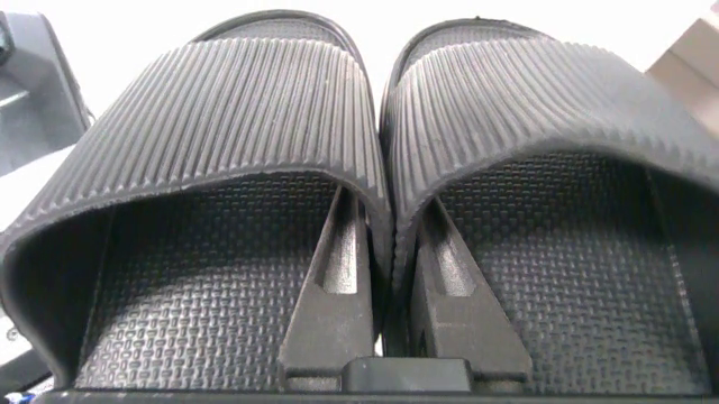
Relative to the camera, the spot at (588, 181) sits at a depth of 122mm.
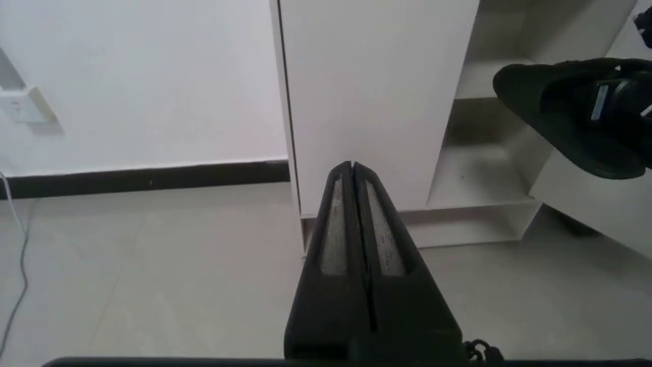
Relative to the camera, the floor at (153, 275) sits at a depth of 607mm.
